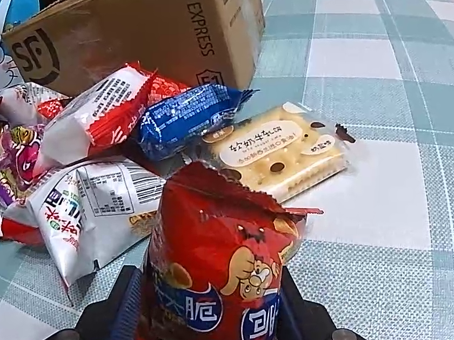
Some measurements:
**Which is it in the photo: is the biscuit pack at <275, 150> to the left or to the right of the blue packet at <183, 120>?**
right

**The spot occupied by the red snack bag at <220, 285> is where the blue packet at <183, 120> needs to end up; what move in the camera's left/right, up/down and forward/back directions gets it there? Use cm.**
right: 1.7 centimeters / down: 6.8 centimeters / back: 10.0 centimeters

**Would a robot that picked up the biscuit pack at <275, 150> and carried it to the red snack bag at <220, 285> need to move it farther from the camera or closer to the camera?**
closer

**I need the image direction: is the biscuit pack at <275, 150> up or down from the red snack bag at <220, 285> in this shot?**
up

